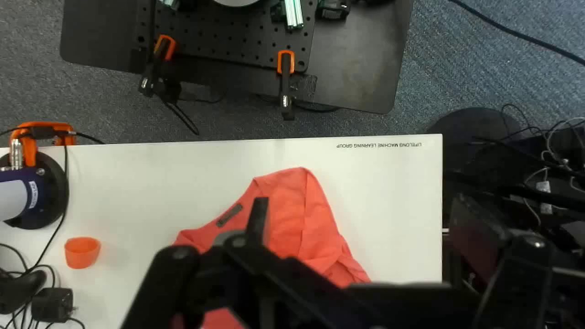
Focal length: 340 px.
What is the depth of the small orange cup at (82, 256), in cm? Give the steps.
True size ≈ 6.3 cm
Edge pixels: (82, 236), (82, 268)
Size in pixels = 268 − 236 = 32 px
Depth = focal length × true size ÷ size in pixels = 340 × 6.3 ÷ 32 = 66.9 cm
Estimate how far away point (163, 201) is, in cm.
66.9
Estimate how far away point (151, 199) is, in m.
0.67
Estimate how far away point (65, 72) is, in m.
1.46
